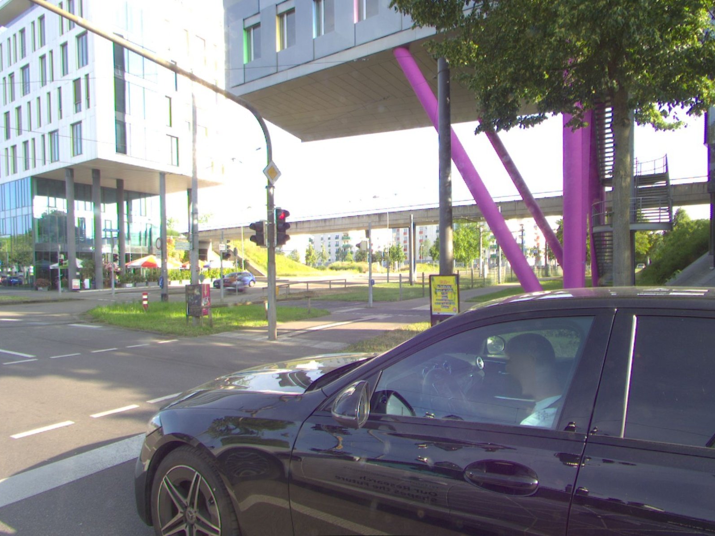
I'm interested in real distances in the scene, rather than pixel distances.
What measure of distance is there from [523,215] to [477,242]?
68.8 feet

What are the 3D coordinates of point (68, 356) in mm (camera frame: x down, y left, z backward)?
(1606, 5439, -8341)

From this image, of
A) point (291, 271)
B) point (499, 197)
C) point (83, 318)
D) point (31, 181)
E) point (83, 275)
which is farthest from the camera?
point (291, 271)

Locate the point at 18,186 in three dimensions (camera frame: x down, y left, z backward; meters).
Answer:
(-7.85, 34.25, -45.20)

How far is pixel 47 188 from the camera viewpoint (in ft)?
146

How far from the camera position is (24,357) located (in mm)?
8301

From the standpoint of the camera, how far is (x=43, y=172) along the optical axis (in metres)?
42.2

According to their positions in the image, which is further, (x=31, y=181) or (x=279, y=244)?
(x=31, y=181)

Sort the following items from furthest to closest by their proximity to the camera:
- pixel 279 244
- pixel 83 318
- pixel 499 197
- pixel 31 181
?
pixel 31 181, pixel 499 197, pixel 83 318, pixel 279 244

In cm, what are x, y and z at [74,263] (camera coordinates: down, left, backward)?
(-38, 2554, -4026)

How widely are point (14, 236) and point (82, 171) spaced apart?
480 inches

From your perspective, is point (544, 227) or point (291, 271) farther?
point (291, 271)

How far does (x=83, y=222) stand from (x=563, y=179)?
156 ft

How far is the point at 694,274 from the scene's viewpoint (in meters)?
20.7

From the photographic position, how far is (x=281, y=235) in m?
10.1

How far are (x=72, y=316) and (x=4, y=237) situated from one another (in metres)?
42.1

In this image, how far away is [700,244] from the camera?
89.9ft

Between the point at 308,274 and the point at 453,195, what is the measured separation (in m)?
57.2

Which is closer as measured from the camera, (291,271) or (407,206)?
(407,206)

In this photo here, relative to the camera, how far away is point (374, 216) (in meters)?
47.3

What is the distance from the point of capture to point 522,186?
101 ft

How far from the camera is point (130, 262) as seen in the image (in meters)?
46.2

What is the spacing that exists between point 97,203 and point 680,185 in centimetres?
4868
